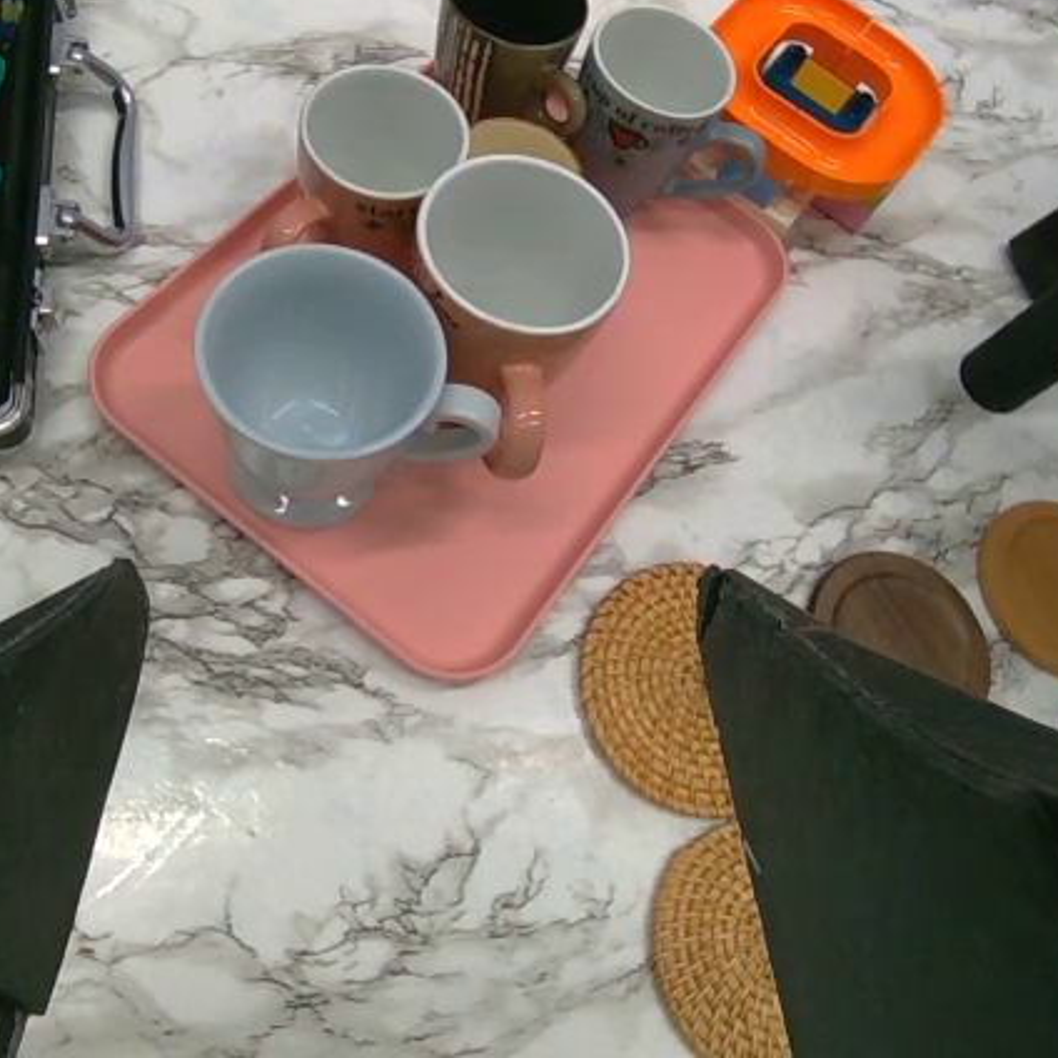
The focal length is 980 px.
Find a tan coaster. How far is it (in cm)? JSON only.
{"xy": [645, 697], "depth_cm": 40.6}
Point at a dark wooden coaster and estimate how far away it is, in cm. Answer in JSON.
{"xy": [879, 597], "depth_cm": 44.5}
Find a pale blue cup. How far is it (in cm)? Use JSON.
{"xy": [318, 345], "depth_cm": 38.3}
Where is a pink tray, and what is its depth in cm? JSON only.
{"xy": [457, 557], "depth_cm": 41.7}
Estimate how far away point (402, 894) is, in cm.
36.1
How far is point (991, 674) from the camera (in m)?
0.448
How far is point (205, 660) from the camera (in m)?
0.382
